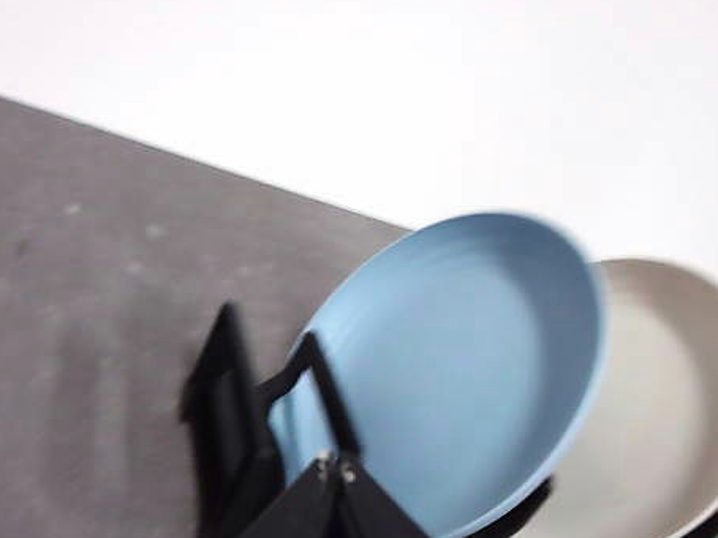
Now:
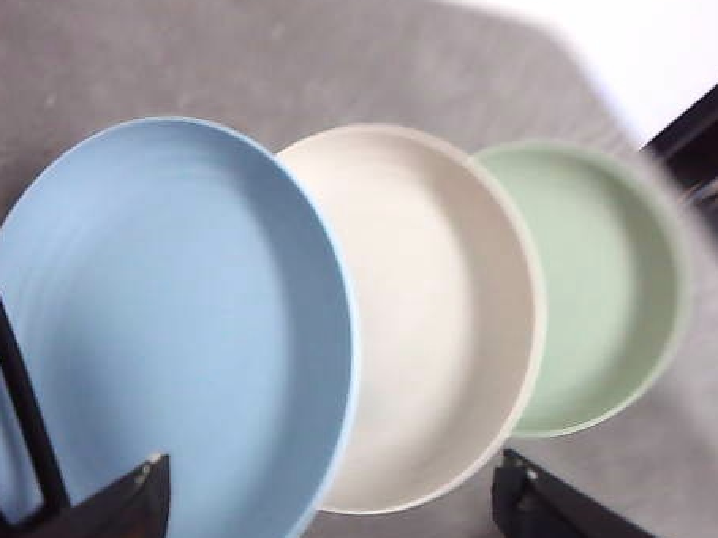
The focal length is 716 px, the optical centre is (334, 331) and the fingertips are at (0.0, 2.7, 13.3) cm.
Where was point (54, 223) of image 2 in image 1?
[354, 312]
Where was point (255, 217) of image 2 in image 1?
[520, 285]
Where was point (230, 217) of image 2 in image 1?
[497, 290]
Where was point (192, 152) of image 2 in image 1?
[477, 241]
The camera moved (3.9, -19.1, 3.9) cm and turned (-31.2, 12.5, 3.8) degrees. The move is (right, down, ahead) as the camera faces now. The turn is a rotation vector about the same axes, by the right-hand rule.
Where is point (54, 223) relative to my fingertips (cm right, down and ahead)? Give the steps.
Same point in image 1: (354, 312)
Lens distortion: small
With the camera's turn undone = (354, 312) rotated by (31.2, -12.5, -3.8) degrees = (164, -131)
Disparity in y = -131 - 223 = -354 px
Pixels from centre = -131 - 331 = -462 px
Depth = (focal length * move down - pixels from centre * move ahead) / disparity = (716 * (-19.1) - (-462) * 3.9) / (-354) = (-13675.6 - (-1801.8)) / (-354) = -11873.8 / (-354) = 33.5 cm
Right of the camera = (x - centre x) * depth / focal length = (54 - 334) * 33.5 / 716 = -13.1 cm
Down from the camera = (y - centre y) * depth / focal length = (223 - 331) * 33.5 / 716 = -5.1 cm
From the fingertips = (right, down, depth) - fingertips = (-13.1, -5.1, 33.5) - (0.0, 2.7, 13.3) = (-13.1, -7.8, 20.2) cm
Between the fingers? no
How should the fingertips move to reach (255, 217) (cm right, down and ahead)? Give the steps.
Same point in image 1: (520, 285)
Lens distortion: small
With the camera's turn undone = (520, 285) rotated by (31.2, -12.5, -3.8) degrees = (359, -169)
Disparity in y = -169 - 217 = -386 px
Pixels from centre = -169 - 331 = -500 px
Depth = (focal length * move down - pixels from centre * move ahead) / disparity = (716 * (-19.1) - (-500) * 3.9) / (-386) = (-13675.6 - (-1950)) / (-386) = -11725.6 / (-386) = 30.4 cm
Right of the camera = (x - centre x) * depth / focal length = (255 - 334) * 30.4 / 716 = -3.4 cm
Down from the camera = (y - centre y) * depth / focal length = (217 - 331) * 30.4 / 716 = -4.8 cm
From the fingertips = (right, down, depth) - fingertips = (-3.4, -4.8, 30.4) - (0.0, 2.7, 13.3) = (-3.4, -7.5, 17.1) cm
Between the fingers? no
